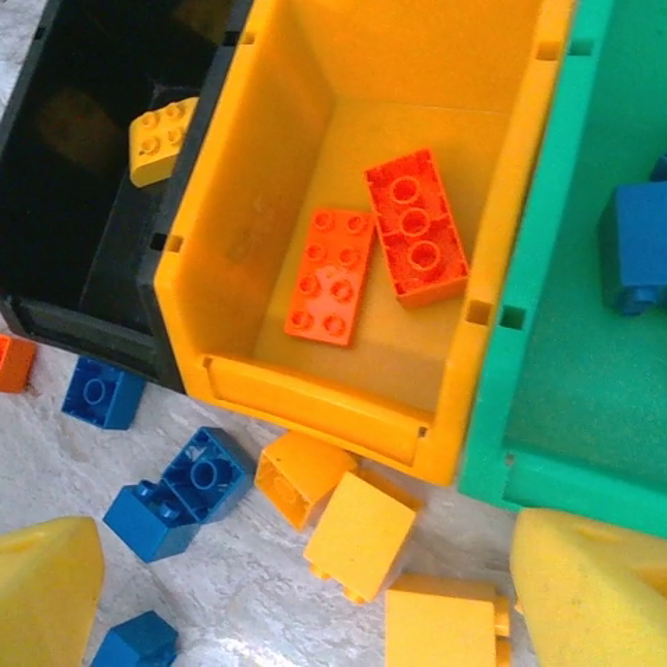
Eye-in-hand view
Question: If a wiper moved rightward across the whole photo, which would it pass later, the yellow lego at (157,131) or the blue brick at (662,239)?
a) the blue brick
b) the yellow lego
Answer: a

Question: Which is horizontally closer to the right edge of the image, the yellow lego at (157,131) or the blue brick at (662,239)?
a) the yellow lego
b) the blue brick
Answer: b

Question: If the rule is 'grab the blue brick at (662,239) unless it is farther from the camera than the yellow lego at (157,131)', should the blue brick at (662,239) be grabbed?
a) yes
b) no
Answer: a

